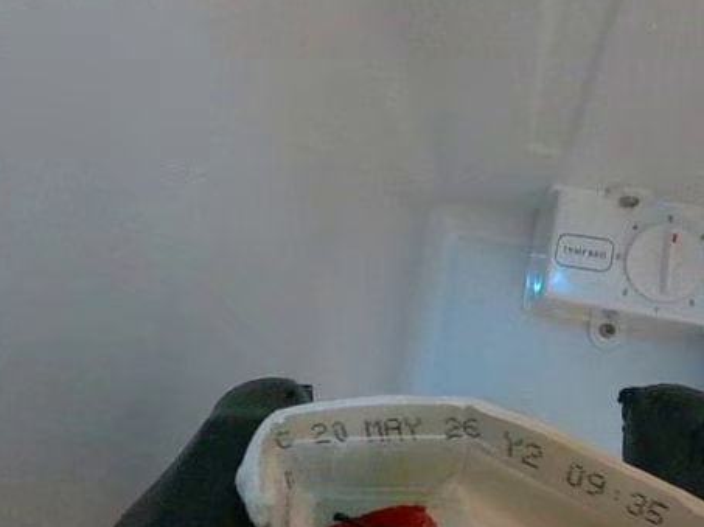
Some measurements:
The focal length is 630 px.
<question>How far away from the viewer does the thermostat dial sit in mm? Leave out the unit.</question>
<answer>260</answer>
<question>In this image, is the thermostat dial narrower than 20 millimetres?</question>
<answer>No.</answer>
